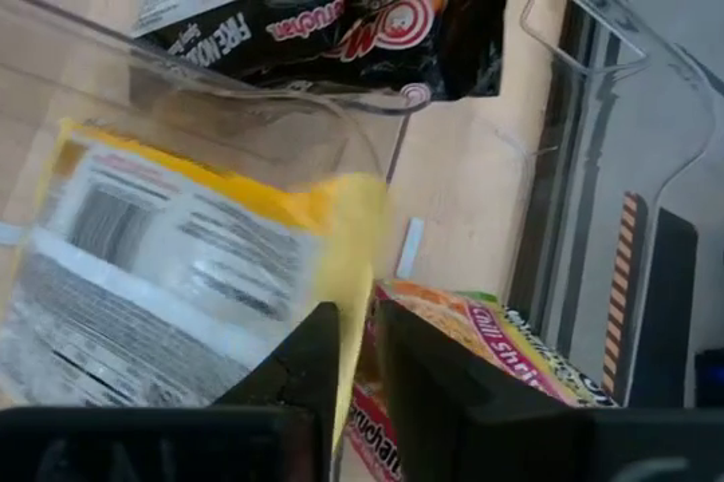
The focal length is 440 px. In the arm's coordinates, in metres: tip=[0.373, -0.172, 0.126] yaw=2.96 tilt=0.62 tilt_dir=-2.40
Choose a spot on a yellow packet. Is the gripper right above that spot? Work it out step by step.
Yellow packet: pixel (172, 280)
Going straight down, the gripper lands at: (235, 307)
Error right in the image ≈ -0.040 m
Error up in the image ≈ 0.010 m
Image right, in the arm's axes = (cos(yaw), sin(yaw)) = (cos(2.96), sin(2.96)) = (-0.984, 0.181)
Image up, in the arm's axes = (-sin(yaw), cos(yaw)) = (-0.181, -0.984)
Move = error right × image right + error up × image up = -0.040 × (-0.984, 0.181) + 0.010 × (-0.181, -0.984) = (0.038, -0.017) m
New position = tip + move = (0.373, -0.172) + (0.038, -0.017) = (0.411, -0.189) m
Distance to move = √(0.038² + (-0.017)²) = 0.042 m
Lined up (within 0.02 m)? 0.042 ≥ 0.02, so no
